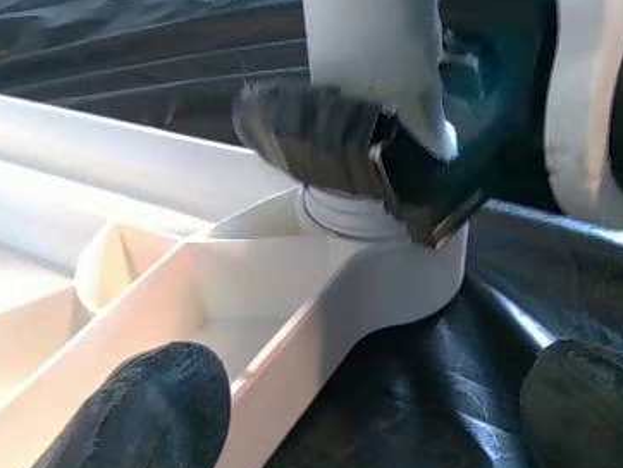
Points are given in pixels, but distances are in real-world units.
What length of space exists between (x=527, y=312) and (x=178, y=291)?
0.108m

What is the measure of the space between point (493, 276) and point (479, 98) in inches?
3.52

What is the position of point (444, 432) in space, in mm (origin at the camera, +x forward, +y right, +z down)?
(188, 36, 54)

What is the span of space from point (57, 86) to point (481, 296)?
0.904ft

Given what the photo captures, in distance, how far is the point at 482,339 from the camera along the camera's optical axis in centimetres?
21.2

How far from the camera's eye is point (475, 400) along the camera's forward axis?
0.195 m

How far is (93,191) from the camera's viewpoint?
0.271 meters

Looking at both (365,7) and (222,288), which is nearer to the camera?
(365,7)

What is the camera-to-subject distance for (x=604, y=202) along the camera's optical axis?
144 millimetres

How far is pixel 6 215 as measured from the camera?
0.886 feet

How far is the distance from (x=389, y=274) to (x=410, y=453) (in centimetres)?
5.2

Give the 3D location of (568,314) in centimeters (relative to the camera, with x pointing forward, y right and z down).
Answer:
(21.8, 8.0, 2.5)

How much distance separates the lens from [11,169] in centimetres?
28.3

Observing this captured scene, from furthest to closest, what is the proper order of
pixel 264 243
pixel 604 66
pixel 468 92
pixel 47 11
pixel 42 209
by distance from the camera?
pixel 47 11 > pixel 42 209 > pixel 264 243 > pixel 468 92 > pixel 604 66

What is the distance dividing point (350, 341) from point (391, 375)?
1.6cm

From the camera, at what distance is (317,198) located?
0.202 metres

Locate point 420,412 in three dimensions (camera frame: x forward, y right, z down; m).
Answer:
(0.195, 0.031, 0.050)

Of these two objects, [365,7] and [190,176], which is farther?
[190,176]

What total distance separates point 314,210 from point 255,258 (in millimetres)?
22

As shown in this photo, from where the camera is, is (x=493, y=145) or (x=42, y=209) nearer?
(x=493, y=145)

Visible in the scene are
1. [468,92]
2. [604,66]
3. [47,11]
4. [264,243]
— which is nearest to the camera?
[604,66]

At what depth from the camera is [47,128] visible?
11.73 inches

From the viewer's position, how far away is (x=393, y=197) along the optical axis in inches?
6.51
